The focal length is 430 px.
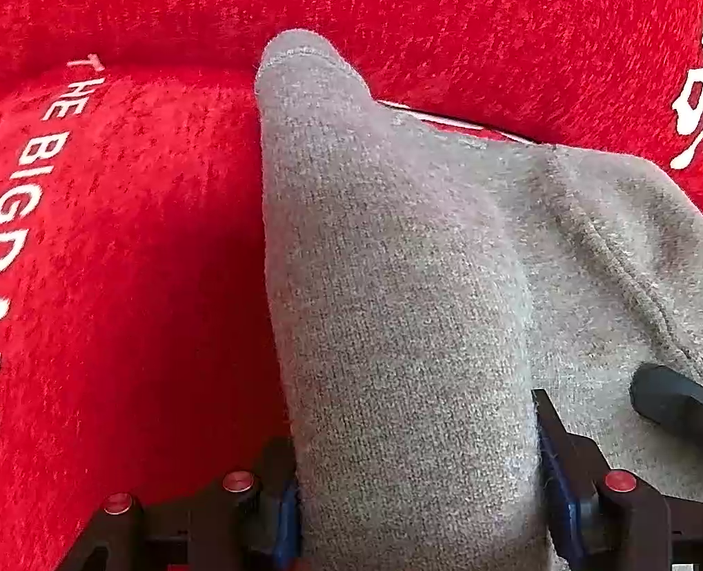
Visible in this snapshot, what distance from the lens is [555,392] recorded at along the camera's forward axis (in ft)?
0.373

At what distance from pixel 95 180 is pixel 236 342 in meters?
0.135

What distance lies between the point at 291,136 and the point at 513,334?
0.272 feet

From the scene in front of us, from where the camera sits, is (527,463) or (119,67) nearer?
(527,463)

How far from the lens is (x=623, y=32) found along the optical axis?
23.0cm

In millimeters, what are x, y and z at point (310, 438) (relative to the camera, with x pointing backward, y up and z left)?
(-87, -32, 10)

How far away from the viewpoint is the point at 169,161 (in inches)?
9.04

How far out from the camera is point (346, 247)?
0.321 feet

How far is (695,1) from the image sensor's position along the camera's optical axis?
0.209 meters

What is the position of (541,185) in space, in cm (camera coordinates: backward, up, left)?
(-16.6, 4.4, -8.0)

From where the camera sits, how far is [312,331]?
3.69 inches

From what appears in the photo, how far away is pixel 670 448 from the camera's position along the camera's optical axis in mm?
106

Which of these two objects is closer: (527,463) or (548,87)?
(527,463)

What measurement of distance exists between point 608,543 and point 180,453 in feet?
0.466

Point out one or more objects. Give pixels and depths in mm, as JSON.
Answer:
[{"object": "red printed sofa cover", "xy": [116, 266], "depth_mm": 183}]

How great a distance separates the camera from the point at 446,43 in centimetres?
24.5

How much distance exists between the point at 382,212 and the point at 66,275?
163 mm

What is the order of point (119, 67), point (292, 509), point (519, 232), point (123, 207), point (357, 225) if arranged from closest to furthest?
1. point (292, 509)
2. point (357, 225)
3. point (519, 232)
4. point (123, 207)
5. point (119, 67)
